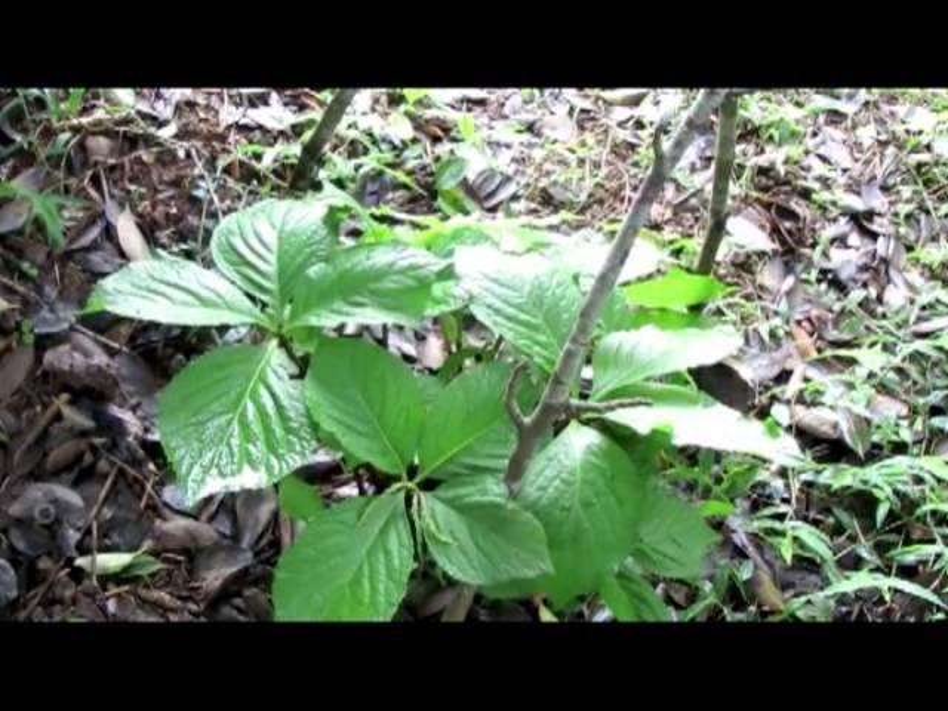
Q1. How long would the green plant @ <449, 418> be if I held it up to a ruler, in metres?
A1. about 0.52 meters

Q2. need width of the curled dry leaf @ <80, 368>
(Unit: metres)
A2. about 0.03 meters

